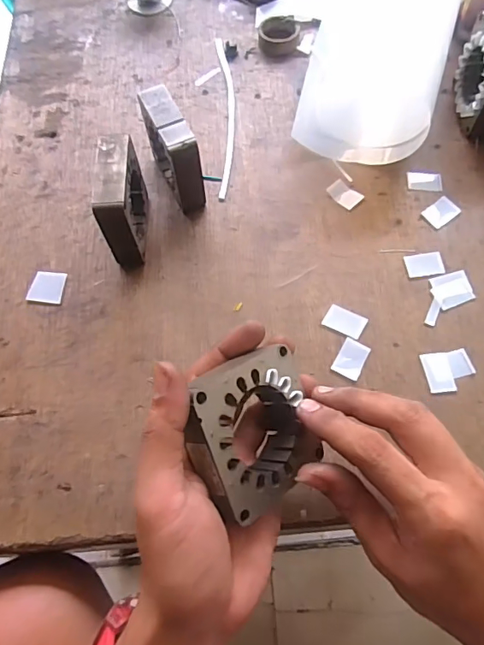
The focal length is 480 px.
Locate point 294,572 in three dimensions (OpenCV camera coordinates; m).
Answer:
(0.083, 0.392, 0.757)

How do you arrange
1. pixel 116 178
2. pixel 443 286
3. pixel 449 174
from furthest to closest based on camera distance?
pixel 449 174, pixel 443 286, pixel 116 178

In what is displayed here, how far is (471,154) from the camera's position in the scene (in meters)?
0.438

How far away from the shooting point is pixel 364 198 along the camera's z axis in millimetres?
421

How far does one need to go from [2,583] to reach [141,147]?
1.232 ft

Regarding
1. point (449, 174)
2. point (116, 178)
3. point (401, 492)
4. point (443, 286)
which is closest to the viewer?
point (401, 492)

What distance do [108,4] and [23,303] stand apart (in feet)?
1.258

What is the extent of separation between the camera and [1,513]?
0.326m

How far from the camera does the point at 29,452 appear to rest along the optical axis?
13.40 inches

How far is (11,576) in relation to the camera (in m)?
0.349

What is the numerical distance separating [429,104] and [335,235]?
135 mm

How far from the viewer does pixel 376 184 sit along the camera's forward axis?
42.9 centimetres

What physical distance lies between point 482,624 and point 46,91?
1.827 feet

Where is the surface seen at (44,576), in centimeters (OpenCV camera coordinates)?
(-14.2, 18.1, 34.5)

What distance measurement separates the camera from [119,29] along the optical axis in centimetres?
52.8

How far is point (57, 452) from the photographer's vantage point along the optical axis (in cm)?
34.0

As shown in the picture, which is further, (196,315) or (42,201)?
(42,201)

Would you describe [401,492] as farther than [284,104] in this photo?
No

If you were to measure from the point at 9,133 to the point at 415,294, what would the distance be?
0.403m

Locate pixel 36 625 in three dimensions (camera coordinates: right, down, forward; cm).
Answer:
(-13.2, 19.4, 30.9)

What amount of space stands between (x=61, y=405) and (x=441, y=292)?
303 mm

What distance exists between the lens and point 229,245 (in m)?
0.408
